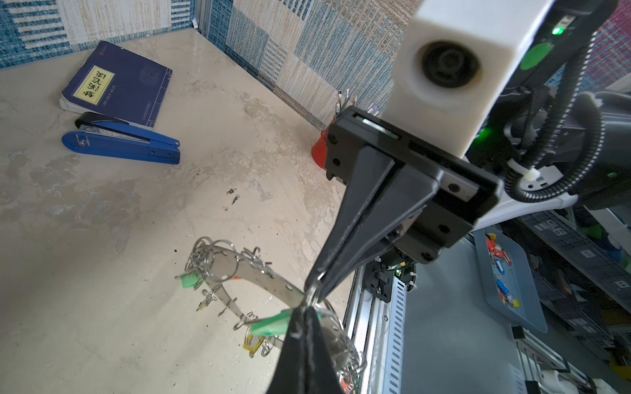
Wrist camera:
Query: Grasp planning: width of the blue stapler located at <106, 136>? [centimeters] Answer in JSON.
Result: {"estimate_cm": 6.0}
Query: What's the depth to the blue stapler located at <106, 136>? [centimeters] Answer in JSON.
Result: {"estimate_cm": 35.8}
